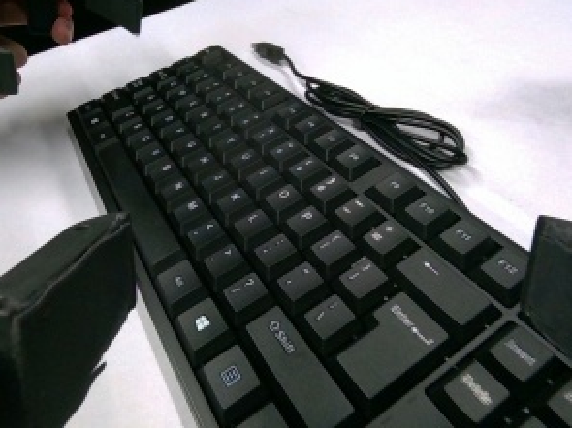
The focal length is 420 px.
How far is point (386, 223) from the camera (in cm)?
17.1
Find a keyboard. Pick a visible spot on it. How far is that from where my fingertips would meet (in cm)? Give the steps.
Where the fingertips would meet: pixel (317, 220), depth ~ 11.2 cm
Keyboard: pixel (332, 285), depth ~ 16.1 cm
Forward = object depth - fingertip depth = 16.1 - 11.2 = 4.9 cm
Right of the fingertips ~ 0.9 cm
Down from the fingertips ~ 2.8 cm
Straight-line distance = sqrt(forward**2 + right**2 + down**2) = sqrt(4.9**2 + 0.9**2 + 2.8**2) = 5.7 cm
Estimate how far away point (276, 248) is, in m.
0.173
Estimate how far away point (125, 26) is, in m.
0.274
